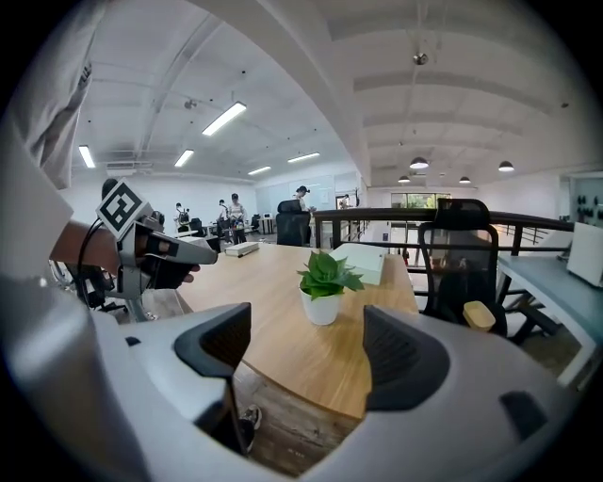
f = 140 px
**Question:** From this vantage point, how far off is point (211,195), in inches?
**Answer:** 202.8 inches

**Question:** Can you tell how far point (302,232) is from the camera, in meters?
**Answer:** 1.811 meters

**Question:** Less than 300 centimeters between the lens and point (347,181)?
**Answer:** no

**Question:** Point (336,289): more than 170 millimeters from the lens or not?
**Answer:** yes

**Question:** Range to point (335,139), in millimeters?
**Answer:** 4460 millimeters

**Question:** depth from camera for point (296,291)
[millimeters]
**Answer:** 469 millimeters

